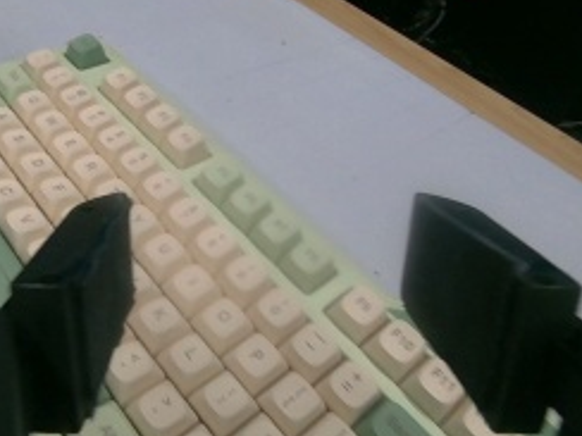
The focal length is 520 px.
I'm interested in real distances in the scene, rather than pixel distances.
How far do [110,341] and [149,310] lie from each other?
0.106m

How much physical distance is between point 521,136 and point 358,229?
0.212 metres

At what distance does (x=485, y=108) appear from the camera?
455 mm

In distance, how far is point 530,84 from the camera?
5.496 feet

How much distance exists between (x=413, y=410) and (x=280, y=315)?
56 millimetres

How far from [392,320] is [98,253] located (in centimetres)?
15.0

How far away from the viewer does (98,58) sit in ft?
0.928

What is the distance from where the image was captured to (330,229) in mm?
285

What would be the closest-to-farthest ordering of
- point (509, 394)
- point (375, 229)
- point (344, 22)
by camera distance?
point (509, 394) → point (375, 229) → point (344, 22)

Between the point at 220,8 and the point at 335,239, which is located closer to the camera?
the point at 335,239

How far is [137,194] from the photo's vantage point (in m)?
0.225

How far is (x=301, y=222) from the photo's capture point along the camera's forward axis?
0.747ft

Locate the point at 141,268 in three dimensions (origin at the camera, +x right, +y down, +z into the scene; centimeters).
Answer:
(-5.8, 2.0, 19.7)

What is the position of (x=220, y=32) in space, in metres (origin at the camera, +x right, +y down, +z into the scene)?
(-0.057, -0.148, 0.409)

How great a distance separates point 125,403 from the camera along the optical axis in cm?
16.3

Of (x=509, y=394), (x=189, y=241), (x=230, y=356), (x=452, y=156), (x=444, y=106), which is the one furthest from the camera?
(x=444, y=106)

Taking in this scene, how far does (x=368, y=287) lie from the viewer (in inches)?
8.50

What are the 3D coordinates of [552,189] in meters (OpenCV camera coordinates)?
(0.173, -0.019, 0.369)

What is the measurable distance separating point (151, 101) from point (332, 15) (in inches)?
12.44

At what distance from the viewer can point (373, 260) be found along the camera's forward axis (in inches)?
10.95

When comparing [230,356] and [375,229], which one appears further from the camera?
[375,229]

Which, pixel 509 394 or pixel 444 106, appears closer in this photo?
pixel 509 394
